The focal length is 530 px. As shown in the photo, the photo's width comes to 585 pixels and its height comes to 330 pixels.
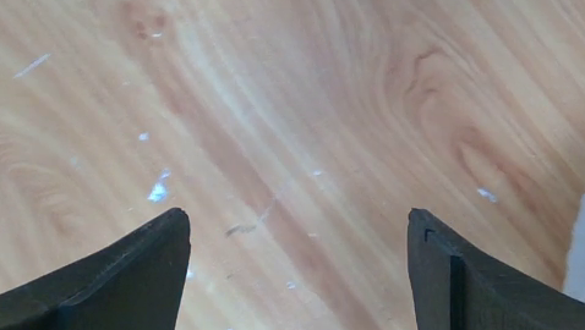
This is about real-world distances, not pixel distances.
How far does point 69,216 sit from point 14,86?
0.243 feet

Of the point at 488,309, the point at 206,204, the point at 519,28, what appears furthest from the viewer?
the point at 206,204

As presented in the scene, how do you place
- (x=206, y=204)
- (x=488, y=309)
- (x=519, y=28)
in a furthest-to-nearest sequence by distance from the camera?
(x=206, y=204)
(x=519, y=28)
(x=488, y=309)

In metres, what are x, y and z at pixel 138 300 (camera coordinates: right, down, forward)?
(-0.031, 0.027, 0.109)

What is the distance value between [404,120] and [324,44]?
0.171 ft

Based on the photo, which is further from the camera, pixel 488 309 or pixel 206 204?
pixel 206 204

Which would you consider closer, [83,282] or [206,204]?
[83,282]

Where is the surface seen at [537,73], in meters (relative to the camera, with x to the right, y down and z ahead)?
(0.112, -0.042, 0.233)

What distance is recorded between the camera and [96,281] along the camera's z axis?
0.094 meters

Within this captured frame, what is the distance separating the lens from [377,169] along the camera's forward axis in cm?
24.8

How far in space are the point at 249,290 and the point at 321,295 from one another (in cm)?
3.6

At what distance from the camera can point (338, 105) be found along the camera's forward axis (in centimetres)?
25.0

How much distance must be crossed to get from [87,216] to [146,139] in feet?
0.168

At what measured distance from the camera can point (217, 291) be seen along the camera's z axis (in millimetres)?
266

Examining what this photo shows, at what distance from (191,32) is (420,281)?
0.181 metres

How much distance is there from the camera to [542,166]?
23.5 centimetres

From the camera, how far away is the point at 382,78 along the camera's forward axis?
24.6 centimetres

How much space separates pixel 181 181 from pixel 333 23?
0.107m

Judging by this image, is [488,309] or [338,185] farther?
[338,185]

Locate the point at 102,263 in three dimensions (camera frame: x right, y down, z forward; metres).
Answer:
(-0.036, 0.019, 0.103)

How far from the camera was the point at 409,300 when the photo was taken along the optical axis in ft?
0.818

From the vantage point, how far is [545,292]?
0.087 metres

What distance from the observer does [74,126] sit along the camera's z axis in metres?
0.274
